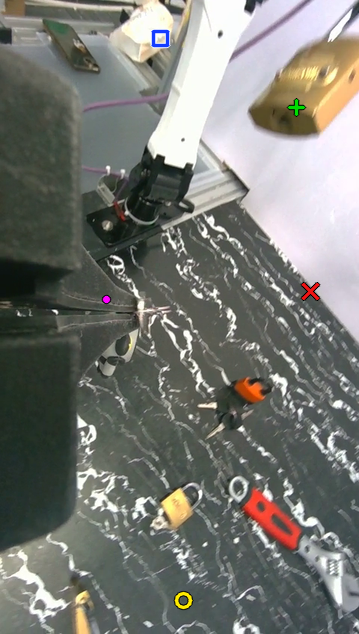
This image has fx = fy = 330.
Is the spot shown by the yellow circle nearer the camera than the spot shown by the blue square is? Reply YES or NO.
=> YES
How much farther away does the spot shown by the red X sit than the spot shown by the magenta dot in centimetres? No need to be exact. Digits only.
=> 63
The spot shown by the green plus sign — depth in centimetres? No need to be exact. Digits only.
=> 9
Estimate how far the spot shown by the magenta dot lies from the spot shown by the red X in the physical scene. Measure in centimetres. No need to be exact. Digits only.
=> 71
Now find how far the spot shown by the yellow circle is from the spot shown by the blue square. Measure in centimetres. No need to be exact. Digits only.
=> 112
